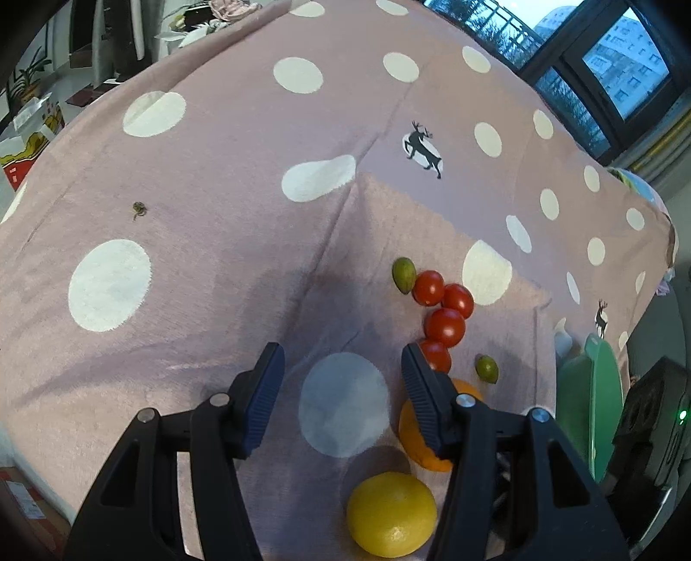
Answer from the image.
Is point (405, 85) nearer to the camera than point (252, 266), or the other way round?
It's point (252, 266).
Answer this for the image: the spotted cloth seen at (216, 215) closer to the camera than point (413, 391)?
No.
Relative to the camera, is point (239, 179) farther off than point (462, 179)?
No.
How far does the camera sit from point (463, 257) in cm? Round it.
It's roughly 23 cm from the lens.
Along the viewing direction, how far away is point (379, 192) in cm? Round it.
Point (379, 192) sits about 22 cm away.
